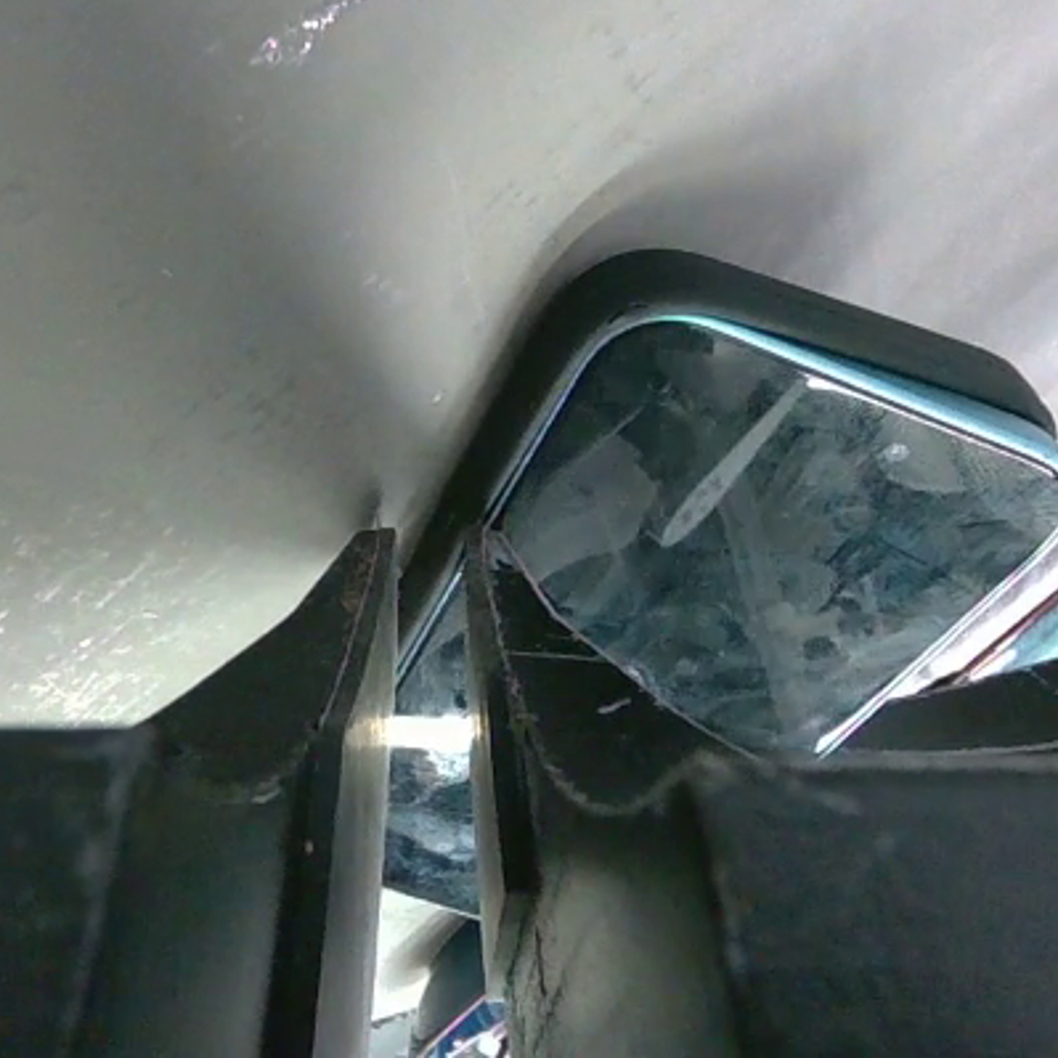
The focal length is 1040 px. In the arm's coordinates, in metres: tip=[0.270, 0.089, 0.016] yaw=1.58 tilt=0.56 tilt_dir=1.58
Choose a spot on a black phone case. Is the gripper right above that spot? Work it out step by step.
Black phone case: at (764, 295)
Where the gripper would land: (398, 519)
Error right in the image ≈ 0.049 m
Error up in the image ≈ 0.031 m
Image right, in the arm's axes = (cos(yaw), sin(yaw)) = (cos(1.58), sin(1.58)) = (-0.009, 1.000)
Image up, in the arm's axes = (-sin(yaw), cos(yaw)) = (-1.000, -0.009)
Move = error right × image right + error up × image up = 0.049 × (-0.009, 1.000) + 0.031 × (-1.000, -0.009) = (-0.031, 0.049) m
Target = tip + move = (0.270, 0.089) + (-0.031, 0.049) = (0.239, 0.138) m
Distance to move = √((-0.031)² + 0.049²) = 0.058 m
Lined up (within 0.02 m)? 0.058 ≥ 0.02, so no
